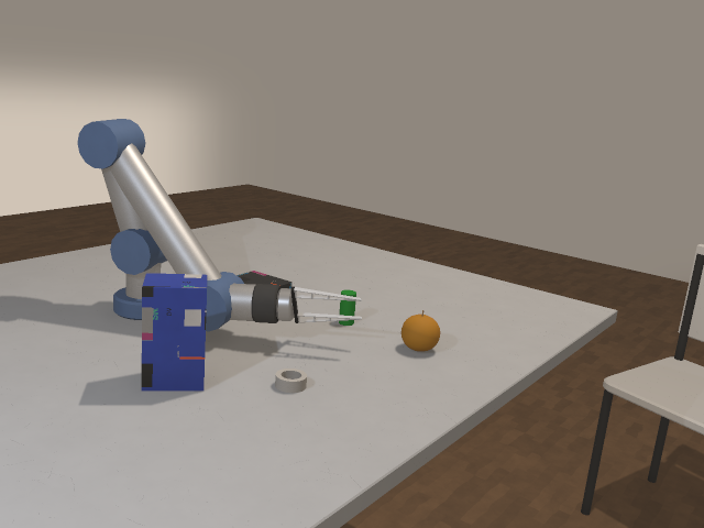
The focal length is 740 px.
The range from the camera to the box @ (x=174, y=332) is 1063 millimetres.
The range from the camera to pixel (x=532, y=465) is 2640 millimetres.
The range from the camera to pixel (x=105, y=163) is 1294 millimetres.
The range from the camera to pixel (x=520, y=454) is 2707 millimetres.
The range from the camera to pixel (x=268, y=297) is 1253 millimetres.
The range from the camera to pixel (x=200, y=304) is 1058 millimetres.
